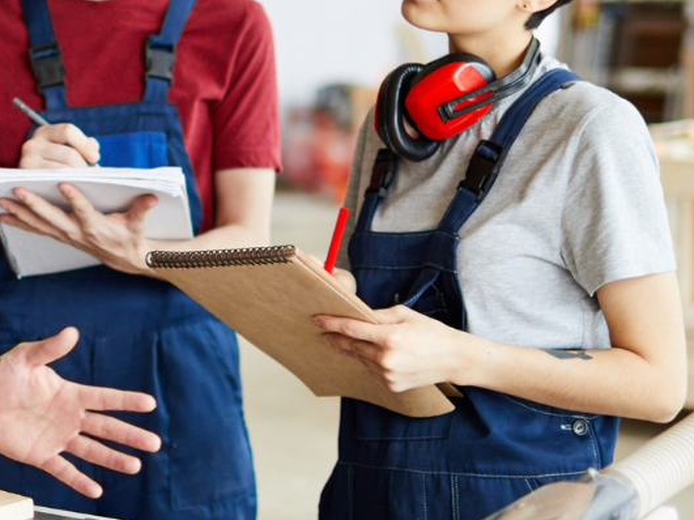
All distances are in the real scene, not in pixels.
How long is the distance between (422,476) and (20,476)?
688 mm

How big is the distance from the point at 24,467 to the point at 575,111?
3.30 feet

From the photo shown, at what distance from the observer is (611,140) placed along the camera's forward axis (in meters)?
1.76

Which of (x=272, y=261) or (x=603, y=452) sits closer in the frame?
(x=272, y=261)

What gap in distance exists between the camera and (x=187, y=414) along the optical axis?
2294 mm

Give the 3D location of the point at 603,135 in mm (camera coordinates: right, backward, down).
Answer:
(299, -1765, -148)

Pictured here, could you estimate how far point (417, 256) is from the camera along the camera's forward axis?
6.22 ft

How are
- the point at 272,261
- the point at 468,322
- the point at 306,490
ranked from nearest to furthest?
the point at 272,261 → the point at 468,322 → the point at 306,490

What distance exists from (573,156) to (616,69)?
41.7ft

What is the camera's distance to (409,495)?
1896 mm

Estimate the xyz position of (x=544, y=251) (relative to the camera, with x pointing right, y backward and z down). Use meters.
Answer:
(0.23, -1.81, -0.01)

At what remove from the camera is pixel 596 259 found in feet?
5.77

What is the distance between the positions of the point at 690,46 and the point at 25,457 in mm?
12175

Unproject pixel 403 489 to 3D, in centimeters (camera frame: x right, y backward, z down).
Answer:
(7, -190, 29)

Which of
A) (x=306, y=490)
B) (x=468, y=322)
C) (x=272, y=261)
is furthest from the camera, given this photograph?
(x=306, y=490)

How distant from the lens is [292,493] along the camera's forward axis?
4.79 metres

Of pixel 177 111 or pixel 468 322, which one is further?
pixel 177 111

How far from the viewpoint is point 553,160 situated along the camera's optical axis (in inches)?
70.4

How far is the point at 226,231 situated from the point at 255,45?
0.30 m

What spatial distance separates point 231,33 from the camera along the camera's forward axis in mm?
2277

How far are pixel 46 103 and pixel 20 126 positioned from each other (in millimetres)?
64

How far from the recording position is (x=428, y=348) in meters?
1.68
